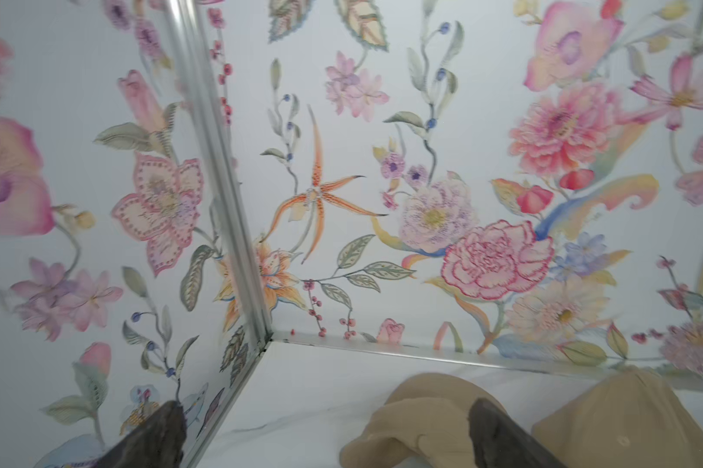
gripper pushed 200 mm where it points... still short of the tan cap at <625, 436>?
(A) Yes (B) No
(B)
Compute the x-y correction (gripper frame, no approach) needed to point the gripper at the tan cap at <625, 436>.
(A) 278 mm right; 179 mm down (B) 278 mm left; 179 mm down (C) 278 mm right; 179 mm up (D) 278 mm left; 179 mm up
(A)
